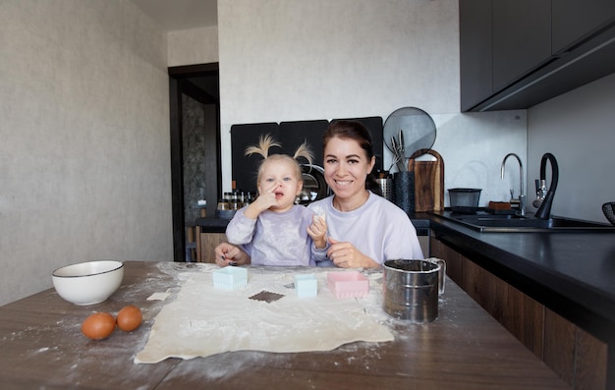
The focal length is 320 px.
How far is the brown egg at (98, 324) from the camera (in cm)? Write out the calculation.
Edges: (81, 326), (115, 326)
Actual span ≈ 6.4 cm
Apparent span = 115 - 81 = 34 px
Distance from the camera = focal length × actual span / apparent span = 320 × 6.4 / 34 = 60.2 cm
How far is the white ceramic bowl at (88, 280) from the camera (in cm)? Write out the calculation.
Edges: (53, 284), (123, 274)
Actual span ≈ 16.4 cm
Apparent span = √((123 - 53)² + (284 - 274)²) = 71 px
Distance from the camera = focal length × actual span / apparent span = 320 × 16.4 / 71 = 73.9 cm
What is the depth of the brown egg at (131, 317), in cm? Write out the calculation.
Edges: (129, 305), (129, 332)
Actual span ≈ 5.1 cm
Apparent span = 332 - 305 = 27 px
Distance from the camera = focal length × actual span / apparent span = 320 × 5.1 / 27 = 60.4 cm
